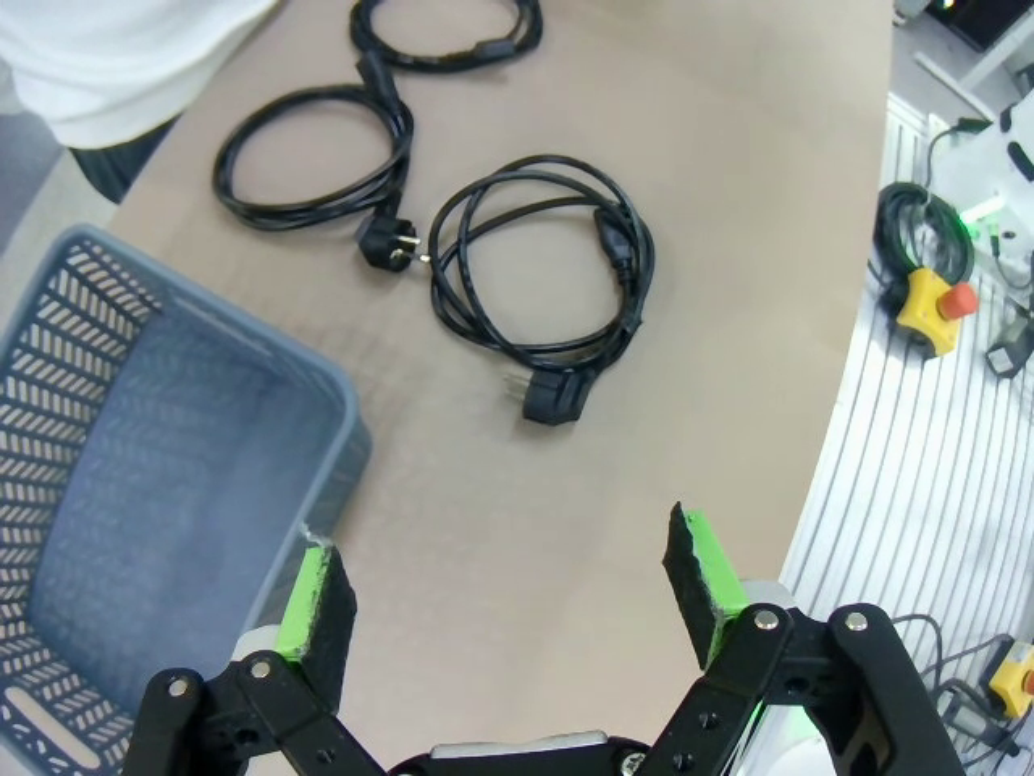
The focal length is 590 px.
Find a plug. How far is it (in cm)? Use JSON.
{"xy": [554, 396], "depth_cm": 36.7}
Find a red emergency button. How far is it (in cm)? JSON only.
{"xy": [960, 303], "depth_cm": 50.6}
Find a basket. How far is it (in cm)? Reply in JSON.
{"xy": [181, 445], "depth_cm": 36.4}
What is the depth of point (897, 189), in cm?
60.3
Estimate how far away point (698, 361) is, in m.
0.413
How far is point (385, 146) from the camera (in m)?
0.422
